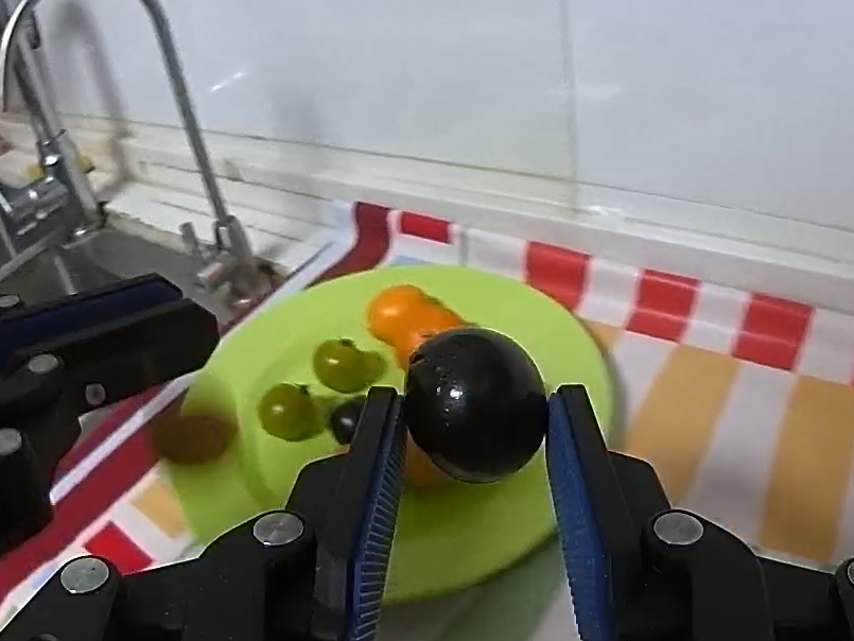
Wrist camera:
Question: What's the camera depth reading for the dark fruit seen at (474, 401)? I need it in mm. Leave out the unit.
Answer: 113

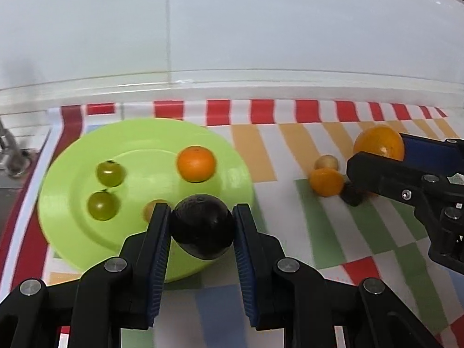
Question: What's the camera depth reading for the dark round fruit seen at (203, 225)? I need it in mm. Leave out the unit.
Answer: 103

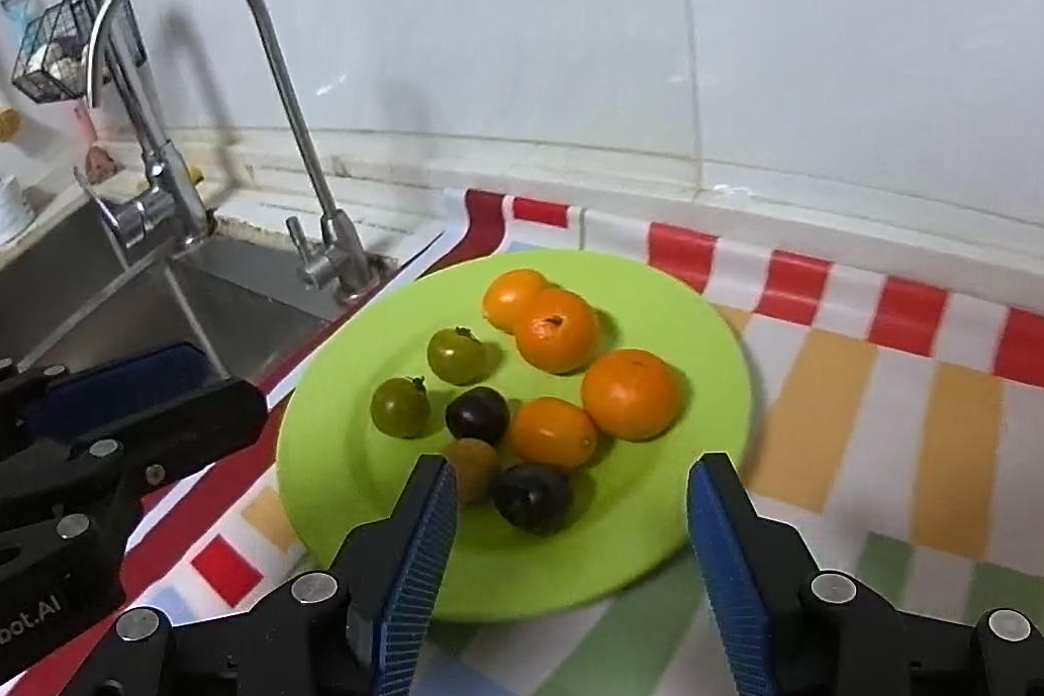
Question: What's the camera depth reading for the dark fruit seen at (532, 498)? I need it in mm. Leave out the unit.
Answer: 219

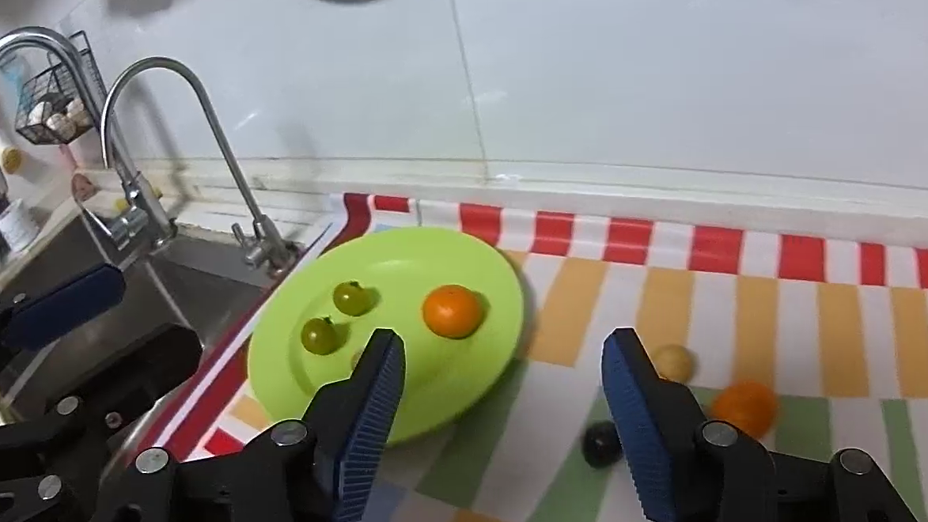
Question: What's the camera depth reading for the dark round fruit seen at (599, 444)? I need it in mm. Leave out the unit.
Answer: 241

